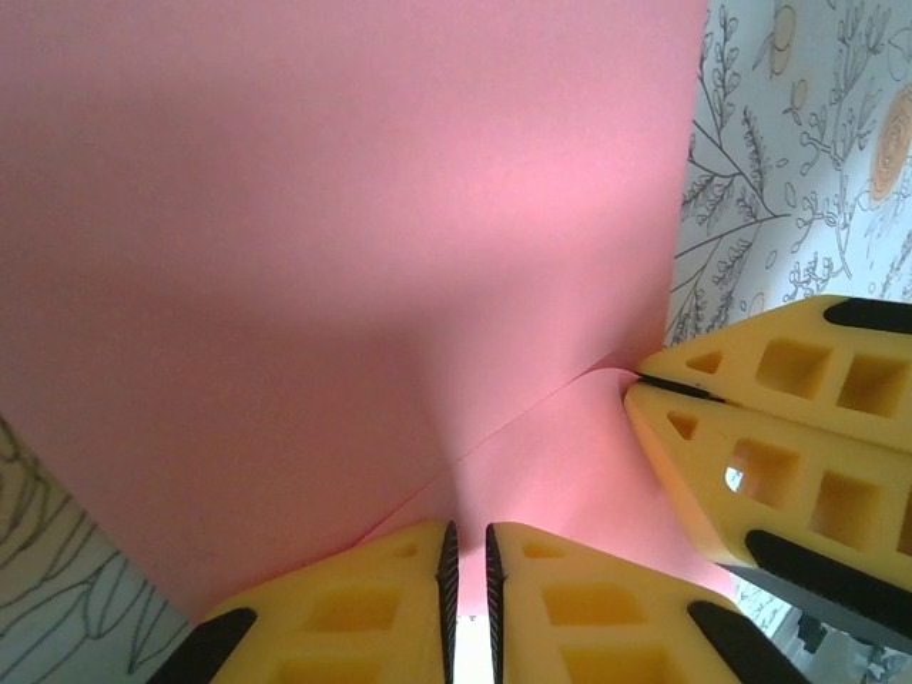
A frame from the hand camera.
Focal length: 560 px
To center the paper seen at (344, 214) on the gripper's axis, what sideways and vertical motion is required? Answer: Move 1.5 centimetres to the left and 5.7 centimetres up.
